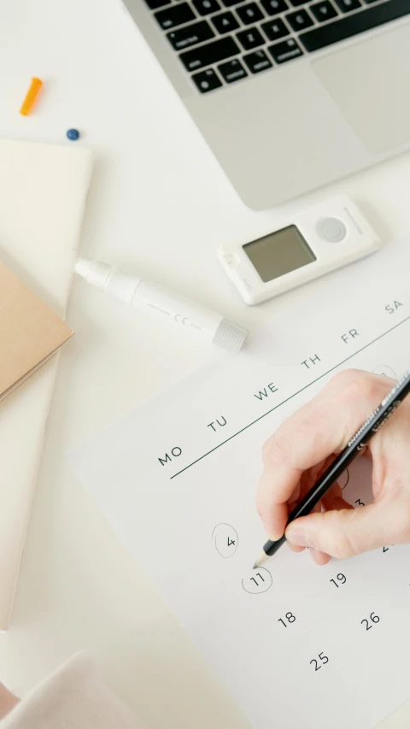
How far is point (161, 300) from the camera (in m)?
0.47
